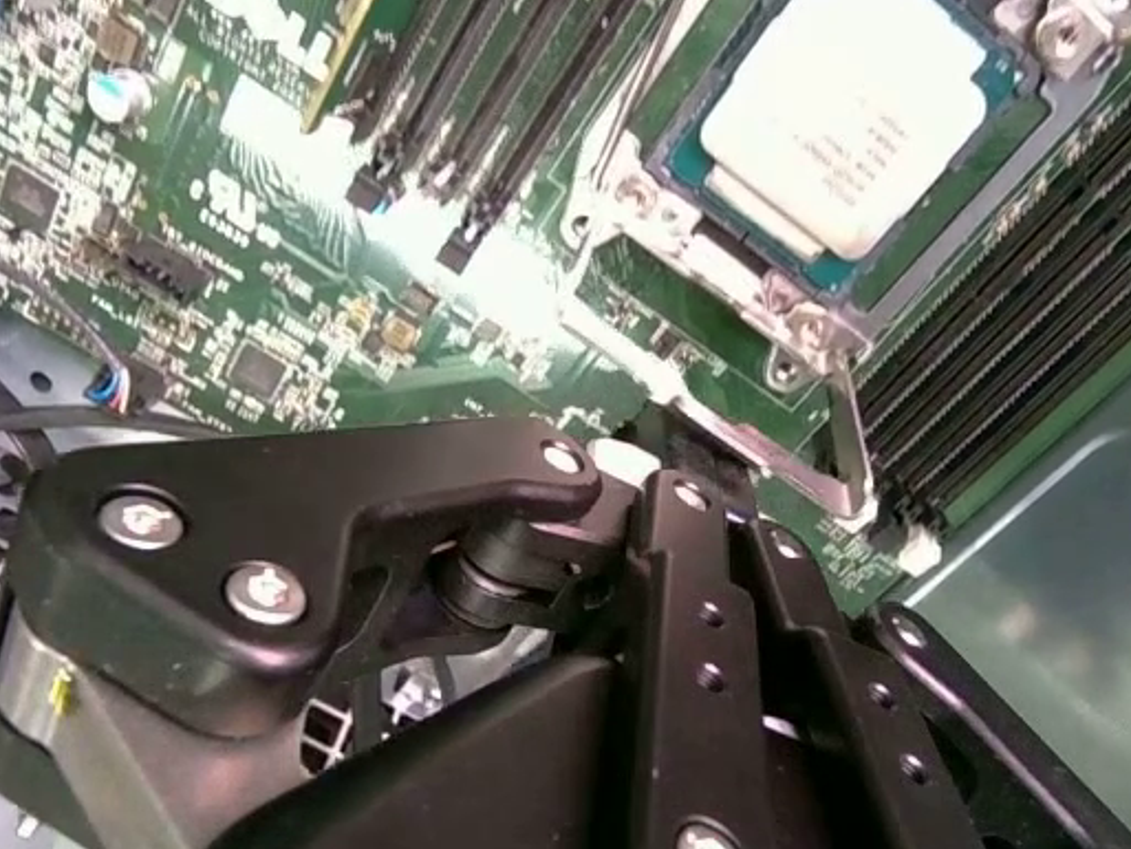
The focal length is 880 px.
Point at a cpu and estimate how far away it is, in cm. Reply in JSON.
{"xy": [849, 113], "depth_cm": 16.5}
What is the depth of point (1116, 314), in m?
0.188
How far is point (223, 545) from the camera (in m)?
0.075
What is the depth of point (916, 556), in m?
0.205
